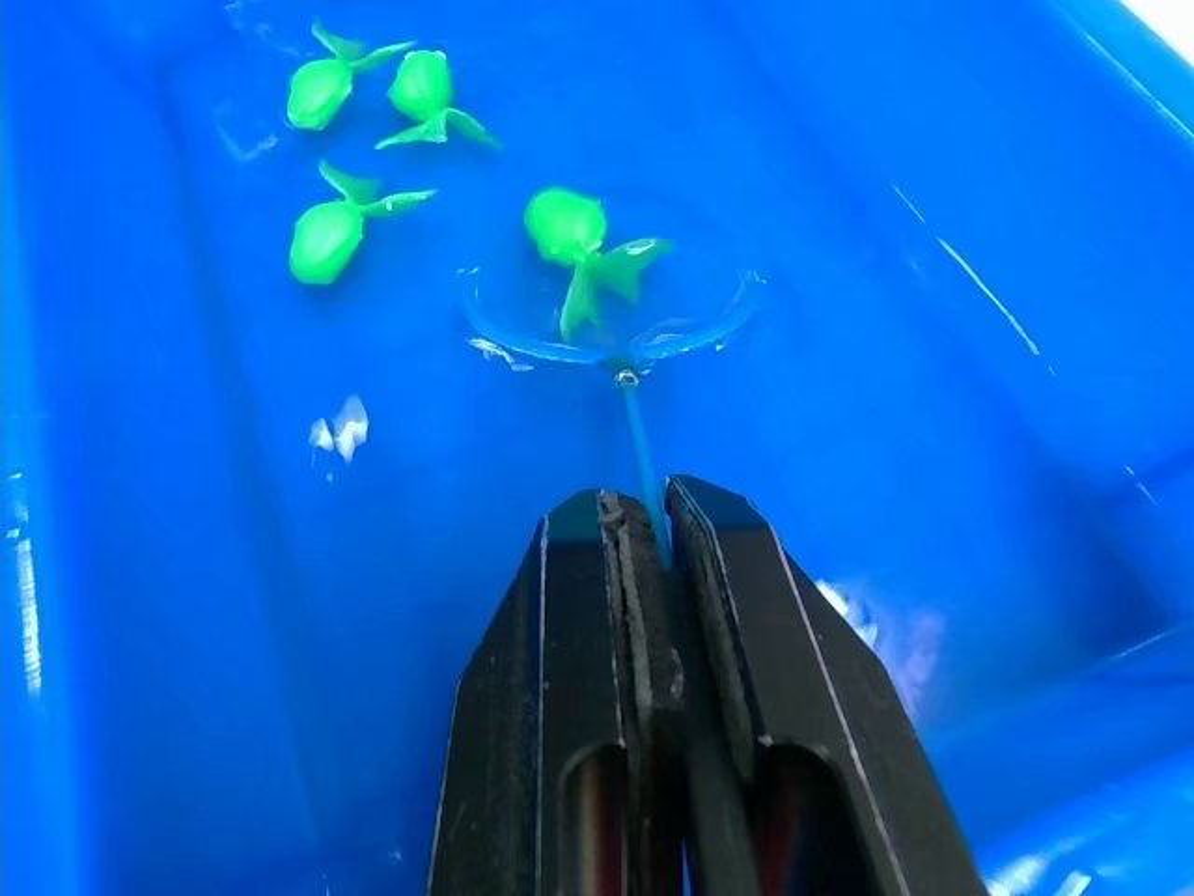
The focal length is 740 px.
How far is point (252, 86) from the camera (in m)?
0.195
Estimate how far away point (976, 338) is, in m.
0.157
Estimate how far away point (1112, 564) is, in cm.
13.8
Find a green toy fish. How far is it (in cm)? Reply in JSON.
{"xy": [420, 92], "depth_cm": 18.0}
